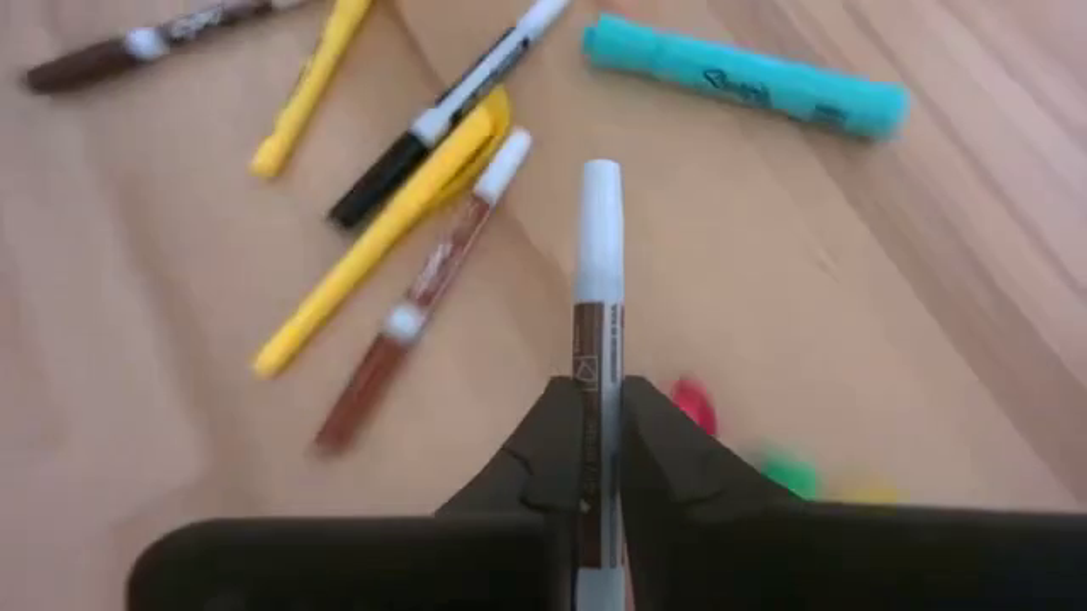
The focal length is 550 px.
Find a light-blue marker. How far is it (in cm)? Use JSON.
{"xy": [827, 99], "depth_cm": 20.2}
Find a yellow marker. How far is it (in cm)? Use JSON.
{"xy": [454, 163], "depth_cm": 20.5}
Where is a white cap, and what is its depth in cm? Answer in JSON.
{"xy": [598, 287], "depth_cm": 10.8}
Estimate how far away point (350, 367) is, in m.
0.20
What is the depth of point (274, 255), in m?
0.21
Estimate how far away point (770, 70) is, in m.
0.20
